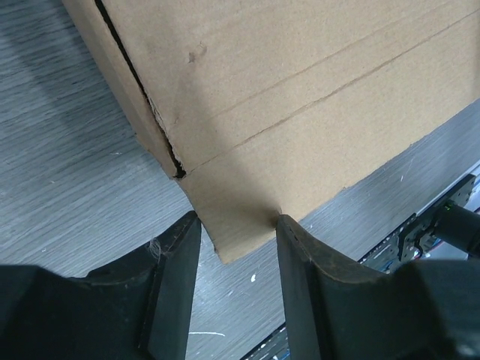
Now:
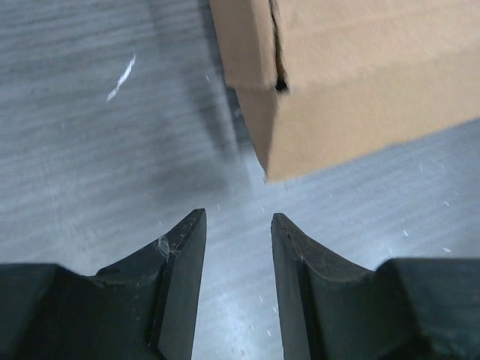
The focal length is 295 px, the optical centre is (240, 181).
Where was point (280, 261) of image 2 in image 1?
on the gripper
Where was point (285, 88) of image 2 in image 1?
moved
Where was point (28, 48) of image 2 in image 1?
out of view
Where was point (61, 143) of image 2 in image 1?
out of view
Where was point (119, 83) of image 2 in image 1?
out of view
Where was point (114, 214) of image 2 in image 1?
out of view
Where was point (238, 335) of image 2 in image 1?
hidden
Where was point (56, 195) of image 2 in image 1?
out of view
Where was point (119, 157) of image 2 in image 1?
out of view
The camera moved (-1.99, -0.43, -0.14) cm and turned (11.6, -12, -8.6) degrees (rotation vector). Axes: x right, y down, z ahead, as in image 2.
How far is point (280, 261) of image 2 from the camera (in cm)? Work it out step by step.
Match in image 1: it moves with the camera, so can't triangulate
Depth by eye ≈ 11.5 cm
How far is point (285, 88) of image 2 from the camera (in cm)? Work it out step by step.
Match in image 1: it moved, so can't triangulate
Depth by eye ≈ 10.1 cm
